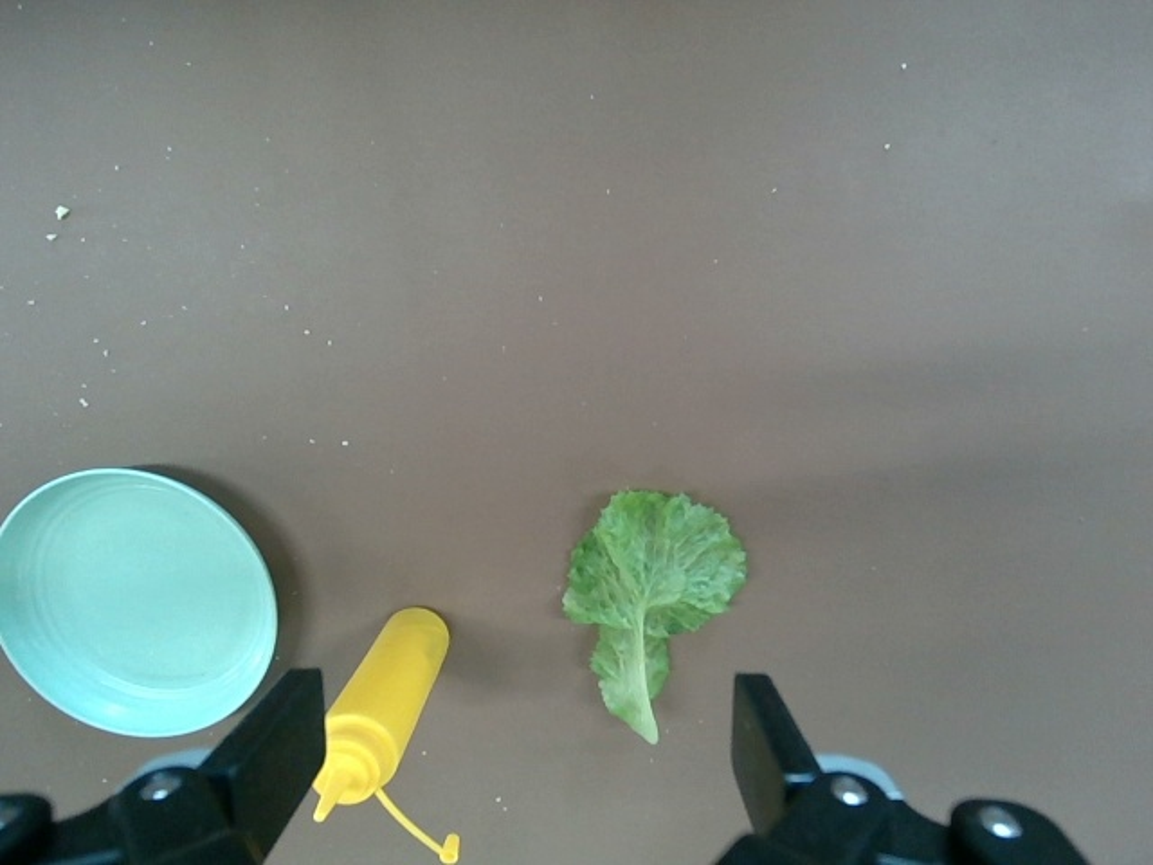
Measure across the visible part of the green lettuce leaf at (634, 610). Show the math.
Physical size: about 14.1 cm
Edges: (597, 678), (694, 501)
Apparent size = sqrt((694 - 597)^2 + (678 - 501)^2) = 202 px
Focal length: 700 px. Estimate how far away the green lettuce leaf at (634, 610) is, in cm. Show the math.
Depth = focal length * physical size / apparent size = 700 * 14.1 / 202 = 48.9 cm
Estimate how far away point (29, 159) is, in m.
0.436
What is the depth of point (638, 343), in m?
0.450
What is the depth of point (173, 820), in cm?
9.7
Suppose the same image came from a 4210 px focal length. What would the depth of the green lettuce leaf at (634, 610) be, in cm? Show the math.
Depth = focal length * physical size / apparent size = 4210 * 14.1 / 202 = 293.9 cm
